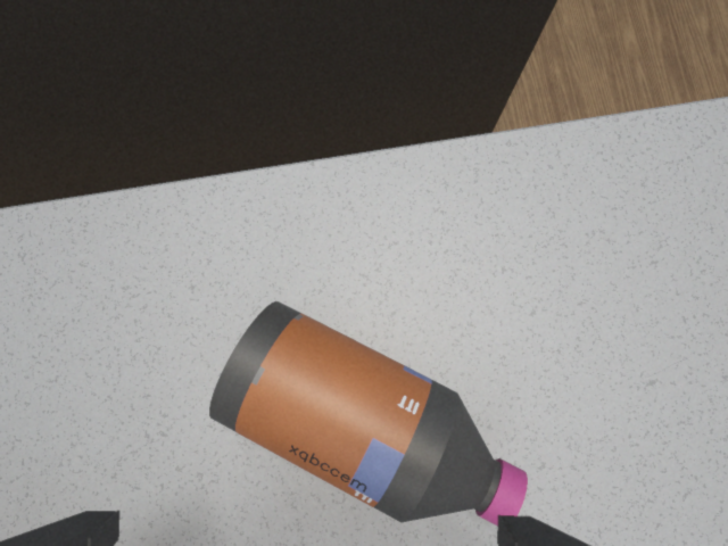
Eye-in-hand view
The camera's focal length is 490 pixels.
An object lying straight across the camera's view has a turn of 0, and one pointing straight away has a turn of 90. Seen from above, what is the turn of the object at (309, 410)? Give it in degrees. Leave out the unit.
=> 27
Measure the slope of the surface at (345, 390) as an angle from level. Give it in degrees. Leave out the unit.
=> 20
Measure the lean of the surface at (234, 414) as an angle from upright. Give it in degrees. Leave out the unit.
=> 49
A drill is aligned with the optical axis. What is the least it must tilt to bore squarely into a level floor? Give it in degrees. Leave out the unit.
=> 11
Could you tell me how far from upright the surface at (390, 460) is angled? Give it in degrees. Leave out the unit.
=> 80
